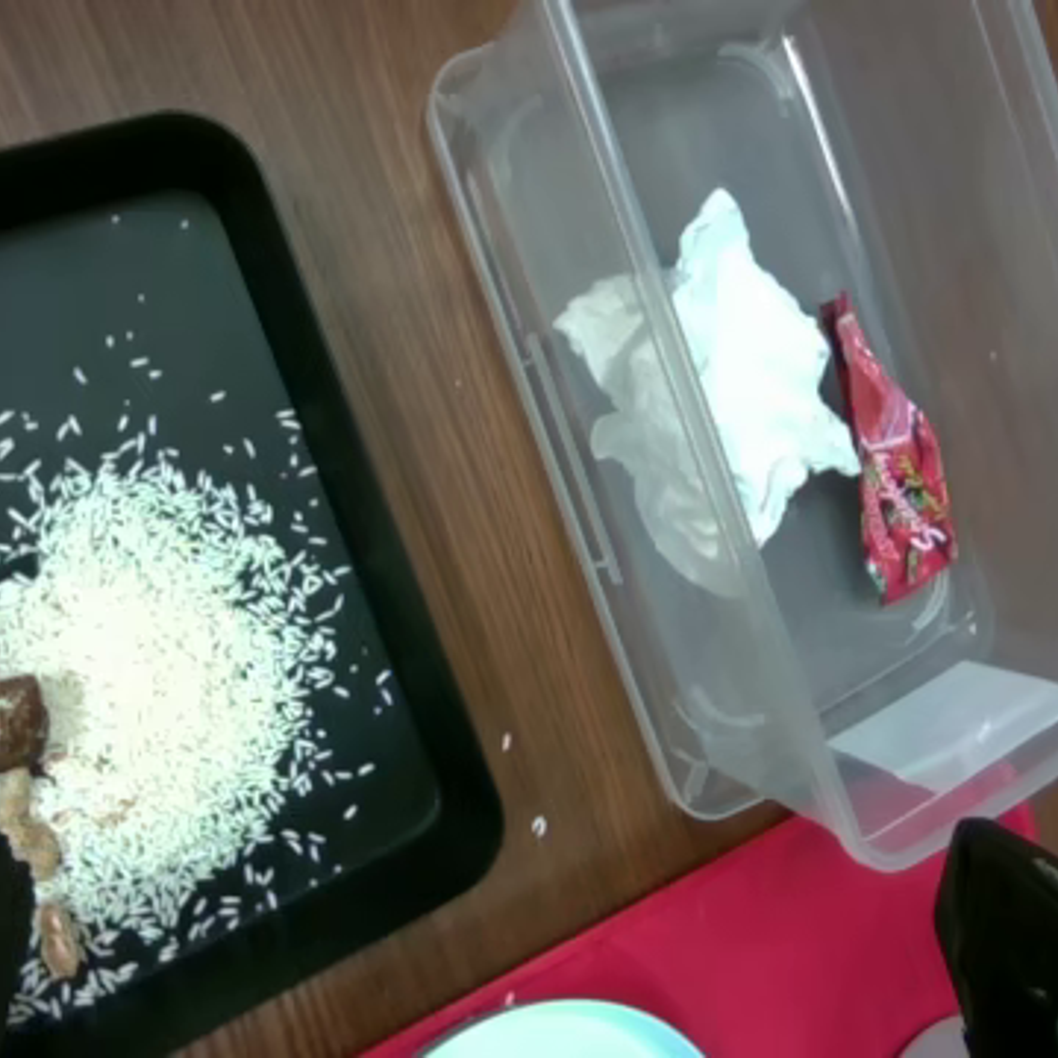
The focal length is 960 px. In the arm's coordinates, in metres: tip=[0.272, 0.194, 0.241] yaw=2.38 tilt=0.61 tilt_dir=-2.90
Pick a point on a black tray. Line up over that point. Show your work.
Black tray: pixel (22, 239)
Going straight down, the gripper lands at: (223, 655)
Gap right in the image ≈ -0.069 m
Gap up in the image ≈ 0.140 m
Image right, in the arm's axes = (cos(yaw), sin(yaw)) = (cos(2.38), sin(2.38)) = (-0.724, 0.690)
Image up, in the arm's axes = (-sin(yaw), cos(yaw)) = (-0.690, -0.724)
Move = gap right × image right + gap up × image up = -0.069 × (-0.724, 0.690) + 0.140 × (-0.690, -0.724) = (-0.047, -0.149) m
Goal = tip + move = (0.272, 0.194) + (-0.047, -0.149) = (0.225, 0.045) m
Length of the move = √((-0.047)² + (-0.149)²) = 0.156 m
Lined up before moving (within 0.02 m)? 0.156 ≥ 0.02, so no
